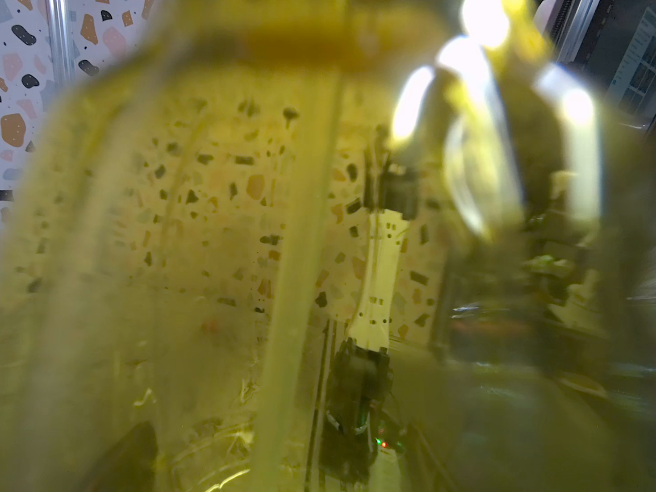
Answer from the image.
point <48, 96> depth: 24.8 in
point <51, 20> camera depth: 23.9 in
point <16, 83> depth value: 22.1 in
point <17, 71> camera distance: 22.0 in
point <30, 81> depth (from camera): 23.1 in
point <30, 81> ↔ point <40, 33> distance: 4.0 in
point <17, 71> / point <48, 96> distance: 2.9 in
